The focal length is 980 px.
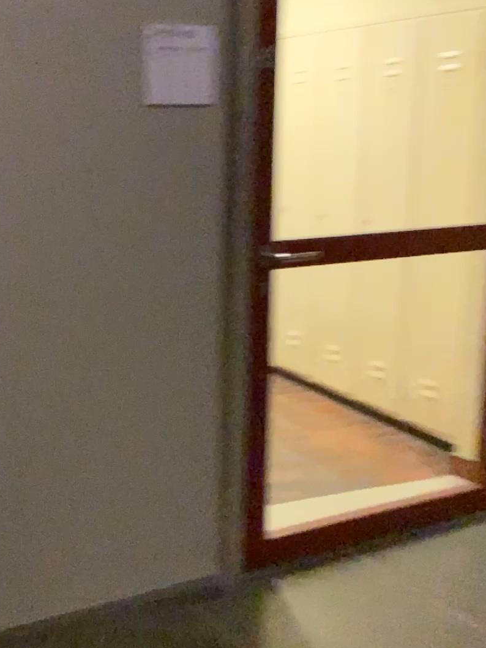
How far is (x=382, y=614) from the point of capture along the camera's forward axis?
2.97m

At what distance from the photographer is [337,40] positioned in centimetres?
488

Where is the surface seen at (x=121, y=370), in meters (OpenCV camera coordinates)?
(-0.35, 0.13, 2.76)

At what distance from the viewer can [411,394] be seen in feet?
15.3

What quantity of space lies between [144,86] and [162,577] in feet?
4.76

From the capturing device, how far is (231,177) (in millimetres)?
2811

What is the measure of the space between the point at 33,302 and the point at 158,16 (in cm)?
83

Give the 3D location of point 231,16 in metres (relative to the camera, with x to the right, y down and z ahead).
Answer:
(-0.03, -0.84, 2.72)

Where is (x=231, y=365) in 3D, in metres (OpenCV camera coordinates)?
(-0.03, 0.13, 2.94)

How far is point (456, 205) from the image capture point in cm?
425

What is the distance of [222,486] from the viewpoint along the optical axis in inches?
118

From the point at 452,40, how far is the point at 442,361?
1.37 m

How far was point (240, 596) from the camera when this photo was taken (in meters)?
3.05

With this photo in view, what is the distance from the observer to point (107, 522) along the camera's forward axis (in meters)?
2.83

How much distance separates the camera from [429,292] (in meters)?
4.51
